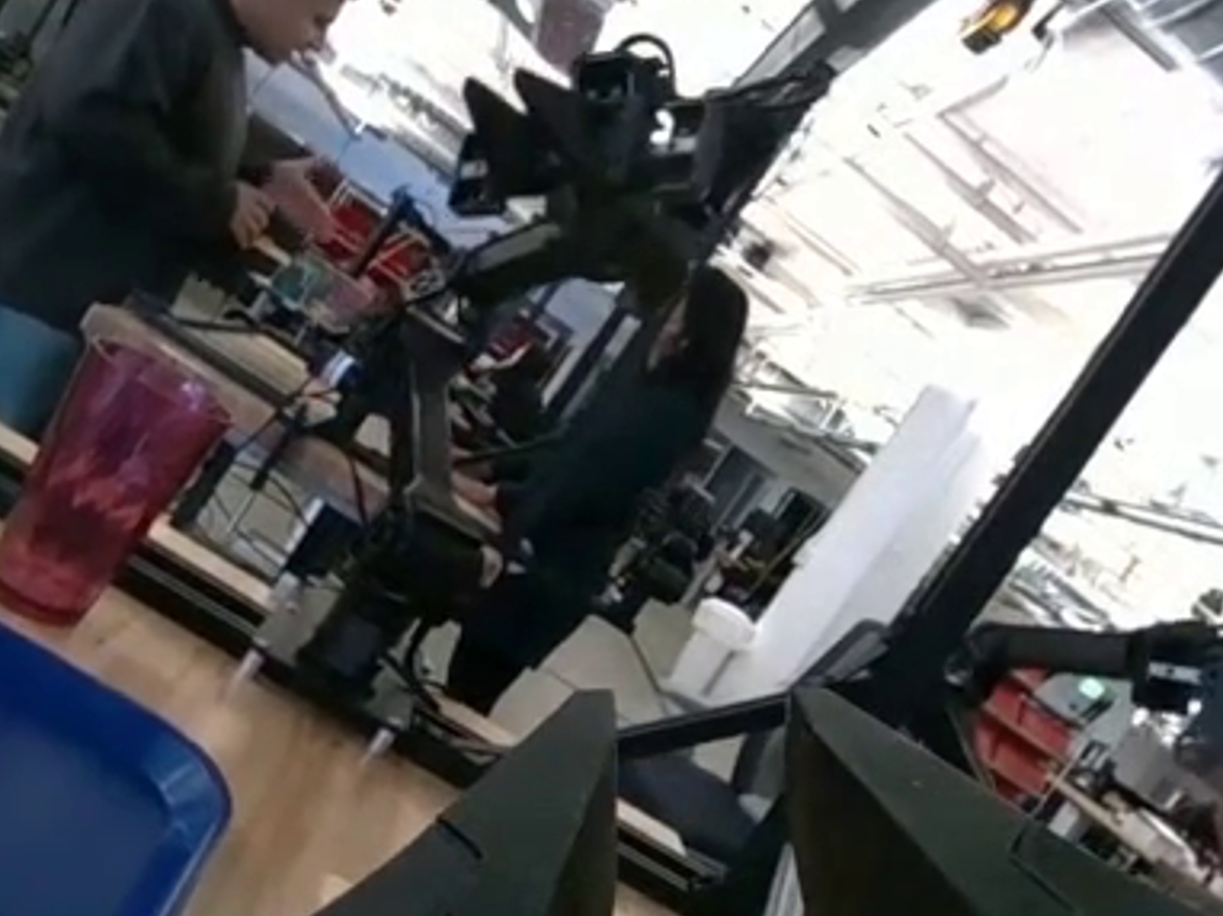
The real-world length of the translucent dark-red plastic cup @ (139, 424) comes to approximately 17.2 cm.
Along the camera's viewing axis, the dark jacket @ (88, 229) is 149.2 cm out.
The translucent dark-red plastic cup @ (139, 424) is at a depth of 59.9 cm.
